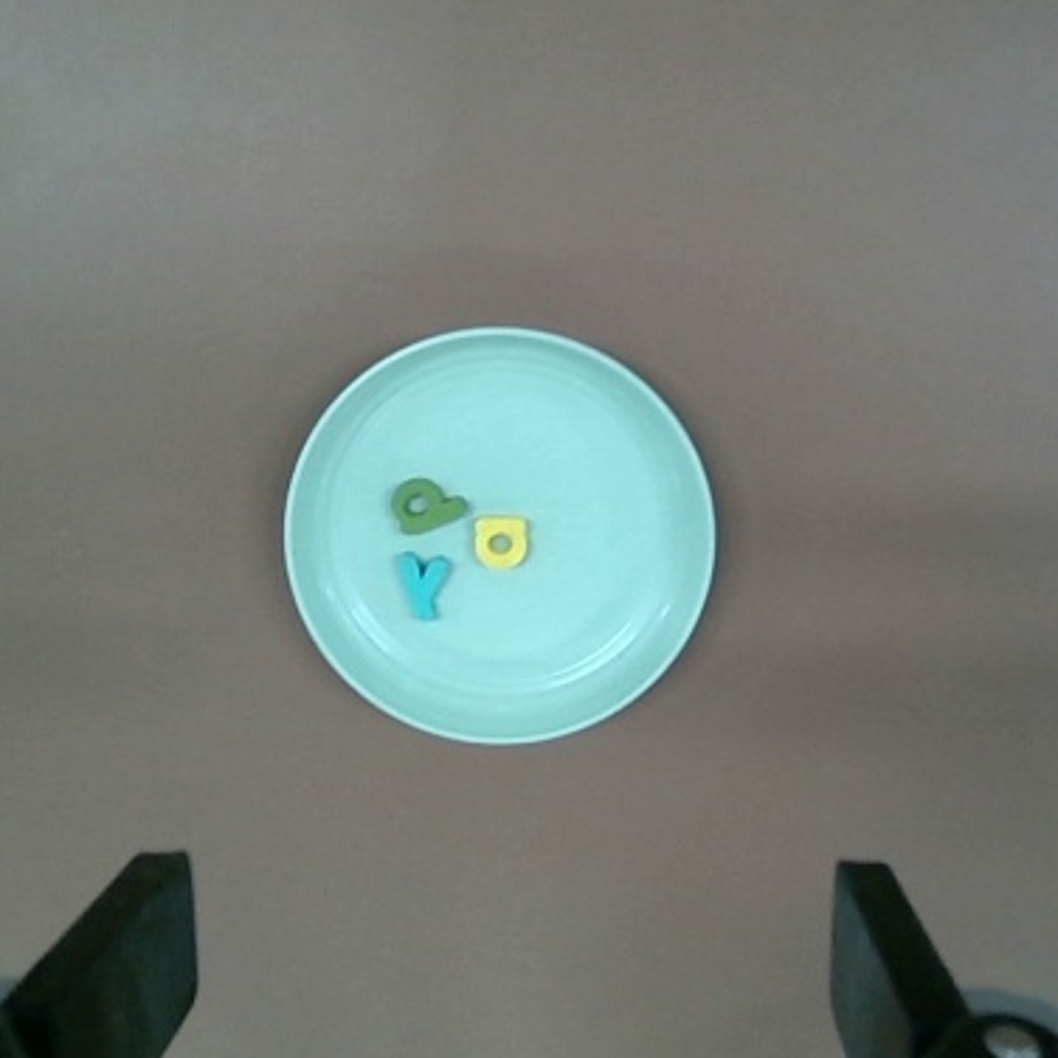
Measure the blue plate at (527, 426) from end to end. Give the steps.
True size ~ 19.8 cm
Opposite edges: (285, 537), (713, 537)
Size in pixels = 713 - 285 = 428 px
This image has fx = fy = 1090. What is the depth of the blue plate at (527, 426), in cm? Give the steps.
Depth = focal length * true size / size in pixels = 1090 * 19.8 / 428 = 50.4 cm
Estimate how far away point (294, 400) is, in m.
0.52
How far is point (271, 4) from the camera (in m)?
0.48
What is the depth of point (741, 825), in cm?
56.5
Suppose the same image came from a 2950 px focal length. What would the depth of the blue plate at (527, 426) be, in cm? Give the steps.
Depth = focal length * true size / size in pixels = 2950 * 19.8 / 428 = 136.5 cm
